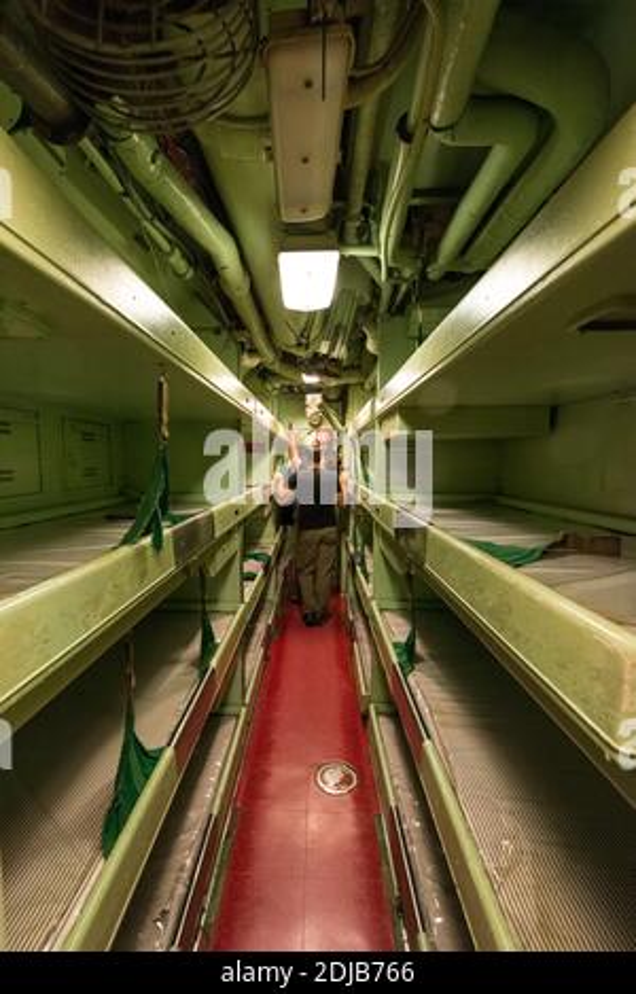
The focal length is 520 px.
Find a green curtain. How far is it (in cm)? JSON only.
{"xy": [128, 778], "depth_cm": 142.1}
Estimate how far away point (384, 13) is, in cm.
139.2
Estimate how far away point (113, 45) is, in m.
1.219
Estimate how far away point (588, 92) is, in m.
1.510
